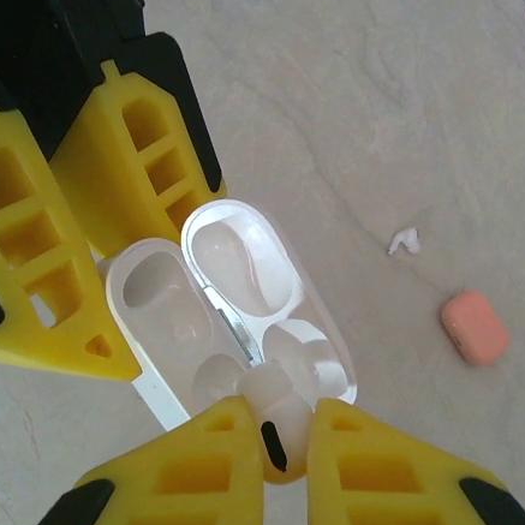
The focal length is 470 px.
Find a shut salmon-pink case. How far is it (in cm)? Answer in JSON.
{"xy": [473, 328], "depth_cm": 39.0}
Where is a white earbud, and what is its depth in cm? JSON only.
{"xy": [276, 410], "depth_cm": 8.6}
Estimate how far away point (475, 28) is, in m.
0.535
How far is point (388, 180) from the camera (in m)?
0.436
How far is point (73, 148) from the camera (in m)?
0.109
